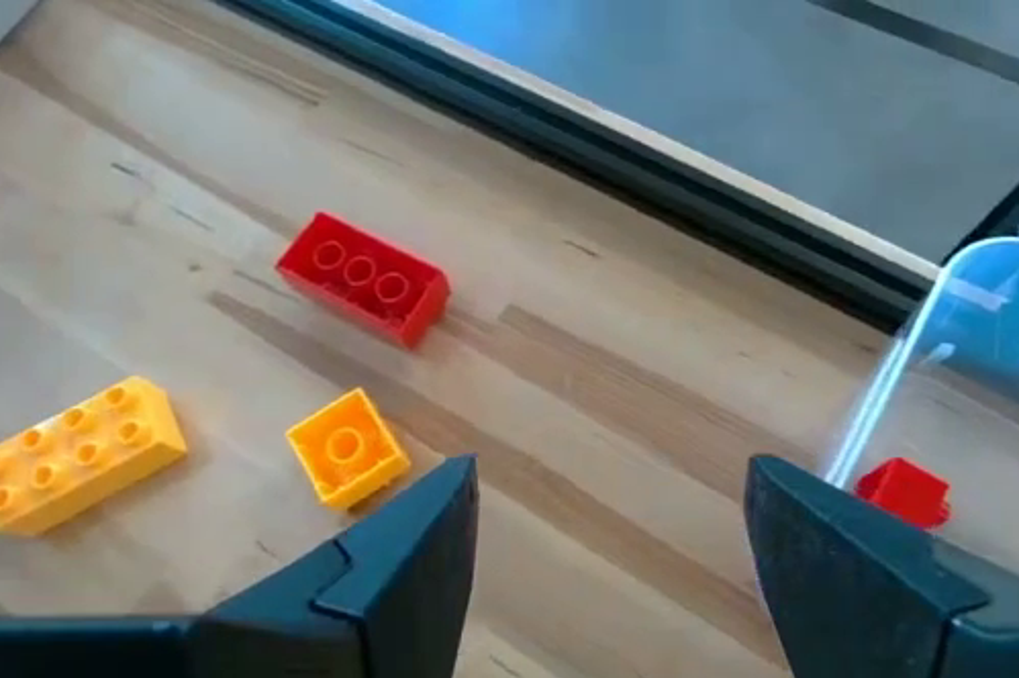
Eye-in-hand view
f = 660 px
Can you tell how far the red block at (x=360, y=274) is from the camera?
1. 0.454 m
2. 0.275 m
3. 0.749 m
2. 0.275 m
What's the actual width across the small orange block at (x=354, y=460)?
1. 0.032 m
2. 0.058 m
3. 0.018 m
1. 0.032 m
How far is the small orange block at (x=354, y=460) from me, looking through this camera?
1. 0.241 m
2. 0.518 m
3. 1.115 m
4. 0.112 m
1. 0.241 m
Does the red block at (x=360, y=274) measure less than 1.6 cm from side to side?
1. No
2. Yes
1. No
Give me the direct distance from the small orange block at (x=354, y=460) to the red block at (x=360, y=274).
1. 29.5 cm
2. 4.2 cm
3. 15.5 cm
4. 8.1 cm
4. 8.1 cm
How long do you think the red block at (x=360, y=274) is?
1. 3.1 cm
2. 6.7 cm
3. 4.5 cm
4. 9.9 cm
2. 6.7 cm
